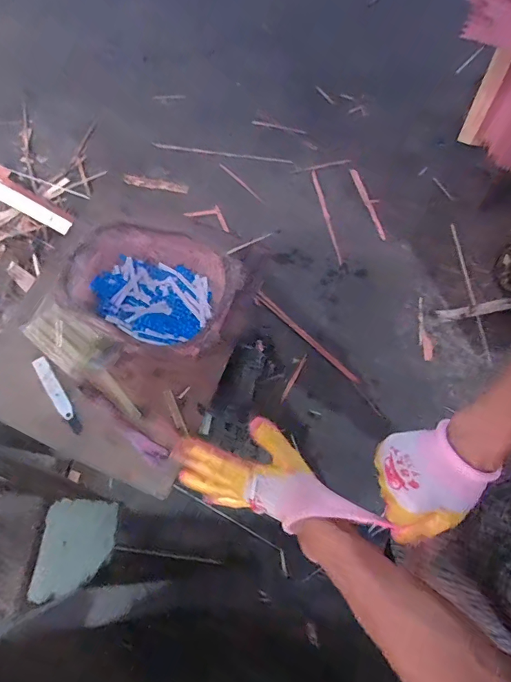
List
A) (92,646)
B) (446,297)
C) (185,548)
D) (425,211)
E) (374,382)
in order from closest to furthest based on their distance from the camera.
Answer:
(92,646)
(185,548)
(374,382)
(446,297)
(425,211)

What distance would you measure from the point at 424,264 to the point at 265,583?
4.825 feet

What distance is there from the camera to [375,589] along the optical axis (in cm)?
41.0

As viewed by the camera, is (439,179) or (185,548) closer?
(185,548)

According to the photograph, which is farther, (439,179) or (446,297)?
(439,179)

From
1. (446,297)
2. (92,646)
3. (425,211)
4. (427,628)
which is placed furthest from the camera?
(425,211)

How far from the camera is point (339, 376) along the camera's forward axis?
1.608m

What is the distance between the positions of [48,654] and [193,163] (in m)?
1.902

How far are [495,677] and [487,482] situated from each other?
15.9 centimetres

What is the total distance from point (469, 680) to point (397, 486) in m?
0.163

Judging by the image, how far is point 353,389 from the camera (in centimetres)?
159.1

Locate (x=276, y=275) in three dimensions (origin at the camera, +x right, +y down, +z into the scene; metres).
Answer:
(0.092, -0.284, 1.753)

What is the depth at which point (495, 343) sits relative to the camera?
1.721m

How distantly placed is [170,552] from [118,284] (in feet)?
3.096

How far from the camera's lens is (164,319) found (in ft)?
2.540

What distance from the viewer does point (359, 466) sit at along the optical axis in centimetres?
141.3

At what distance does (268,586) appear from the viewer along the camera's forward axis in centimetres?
133.3

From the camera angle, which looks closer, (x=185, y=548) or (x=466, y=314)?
(x=185, y=548)

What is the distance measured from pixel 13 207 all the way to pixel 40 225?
0.646ft

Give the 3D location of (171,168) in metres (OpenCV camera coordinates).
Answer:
(-0.409, -0.844, 1.964)

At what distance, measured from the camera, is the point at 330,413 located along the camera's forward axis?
1.512m

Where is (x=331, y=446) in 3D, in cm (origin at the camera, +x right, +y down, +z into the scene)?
(27.4, 37.8, 144.5)

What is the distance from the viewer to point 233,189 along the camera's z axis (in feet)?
6.495
